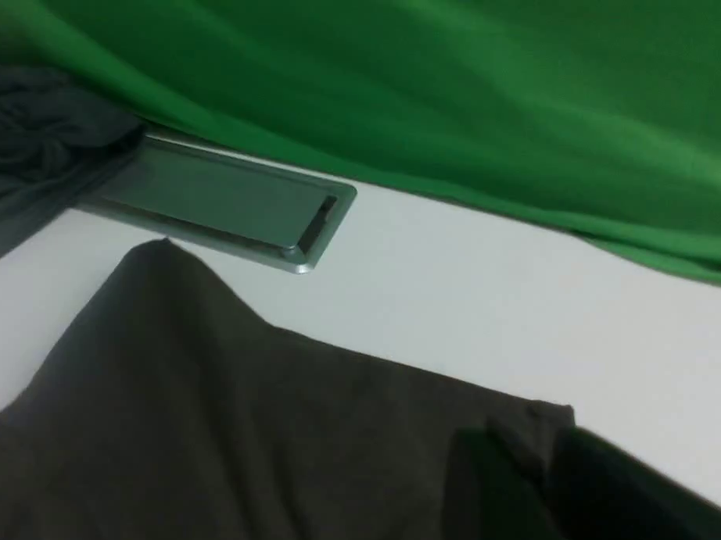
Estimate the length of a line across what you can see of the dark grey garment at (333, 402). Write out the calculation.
Actual size: about 33.0 cm
Edge pixels: (13, 402), (540, 402)
Size in pixels = 540 - 13 = 527 px
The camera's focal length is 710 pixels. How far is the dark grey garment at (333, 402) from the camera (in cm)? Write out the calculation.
Depth = focal length * actual size / size in pixels = 710 * 33.0 / 527 = 44.5 cm
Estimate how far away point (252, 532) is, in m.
0.38
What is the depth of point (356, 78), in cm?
56.6
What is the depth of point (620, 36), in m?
0.47
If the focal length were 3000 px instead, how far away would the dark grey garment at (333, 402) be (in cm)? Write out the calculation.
Depth = focal length * actual size / size in pixels = 3000 * 33.0 / 527 = 187.9 cm
